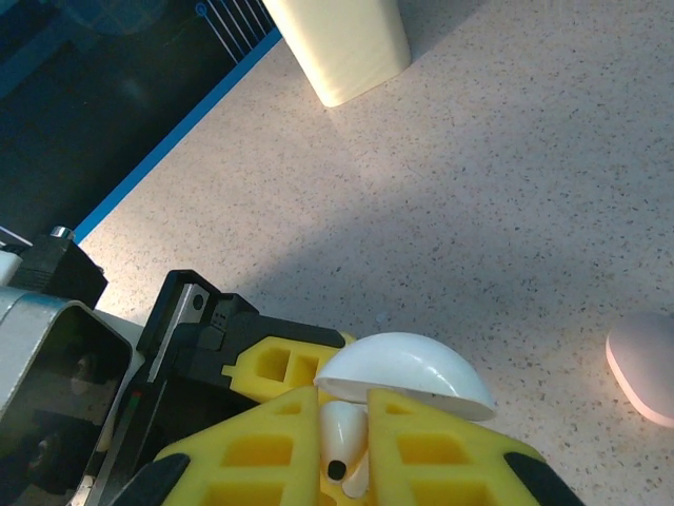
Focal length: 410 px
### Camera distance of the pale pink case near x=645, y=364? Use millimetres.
213

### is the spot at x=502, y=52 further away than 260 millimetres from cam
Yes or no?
yes

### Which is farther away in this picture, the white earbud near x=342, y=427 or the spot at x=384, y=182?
spot at x=384, y=182

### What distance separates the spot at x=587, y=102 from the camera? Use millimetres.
348

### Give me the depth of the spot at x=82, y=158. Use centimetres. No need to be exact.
60

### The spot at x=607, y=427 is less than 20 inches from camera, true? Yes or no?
yes

